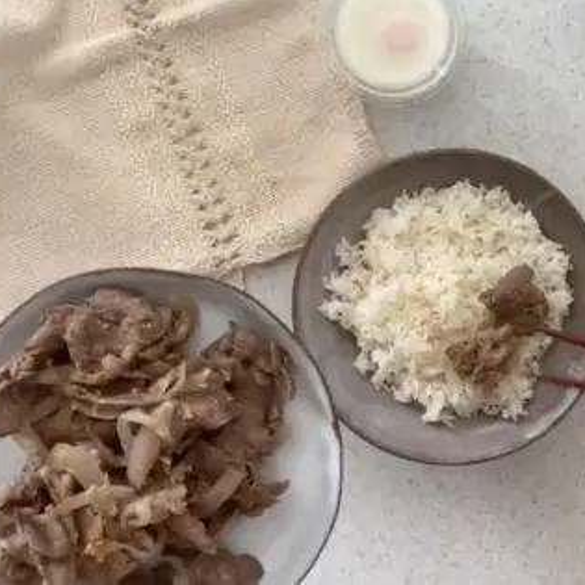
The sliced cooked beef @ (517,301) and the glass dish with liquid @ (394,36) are 0.20 meters apart.
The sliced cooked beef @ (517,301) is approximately 0.04 meters in width.
